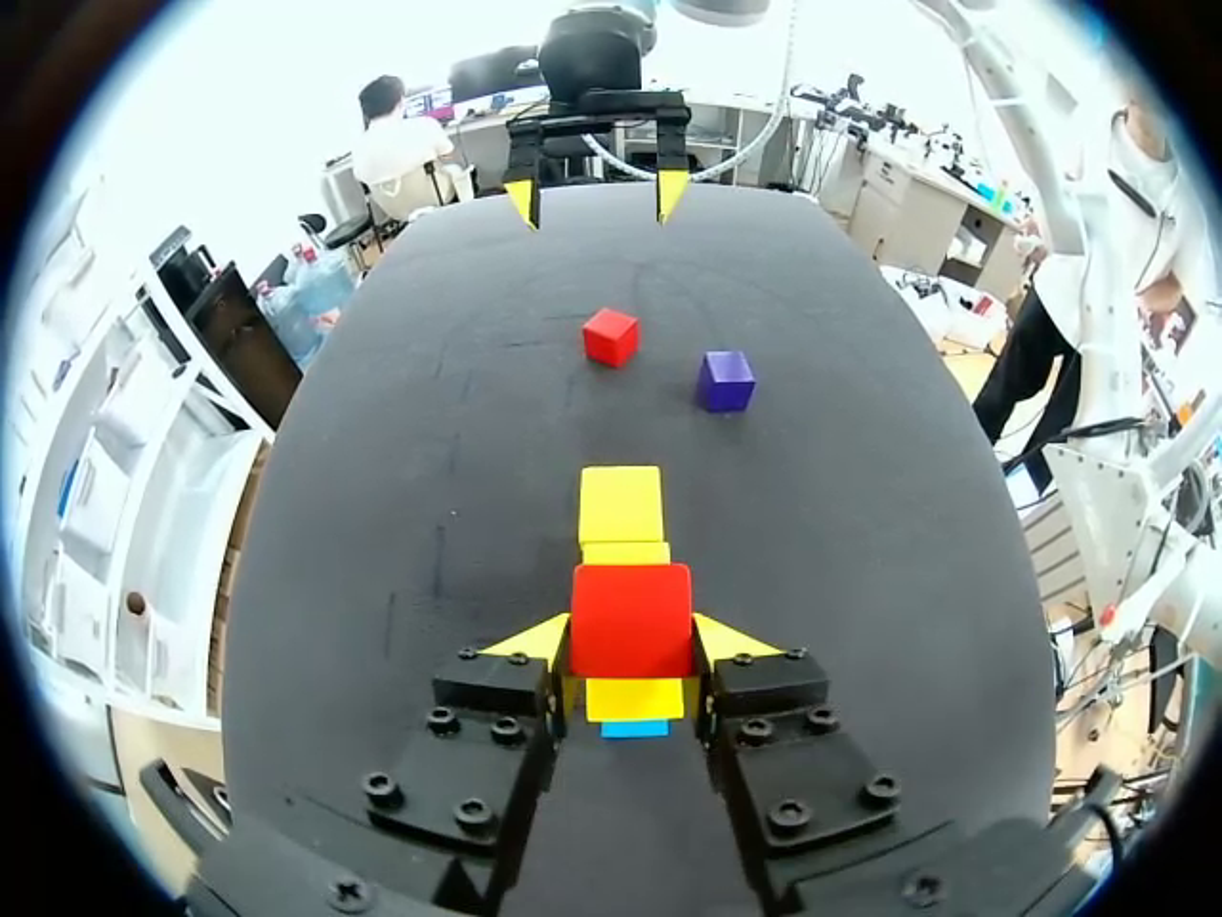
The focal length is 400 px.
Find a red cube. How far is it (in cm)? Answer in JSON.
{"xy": [613, 333], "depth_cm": 28.5}
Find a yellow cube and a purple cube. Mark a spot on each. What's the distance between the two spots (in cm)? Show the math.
Yellow cube: pixel (621, 497), depth ~ 14.9 cm
Purple cube: pixel (728, 383), depth ~ 26.1 cm
Gap across the image ~ 9.7 cm
Depth gap = 26.1 - 14.9 = 11.2 cm
Total distance = sqrt(gap across the image**2 + depth gap**2) = sqrt(9.7**2 + 11.2**2) = 14.8 cm
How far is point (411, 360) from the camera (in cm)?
32.0
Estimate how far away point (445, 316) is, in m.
0.352
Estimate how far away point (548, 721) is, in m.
0.075
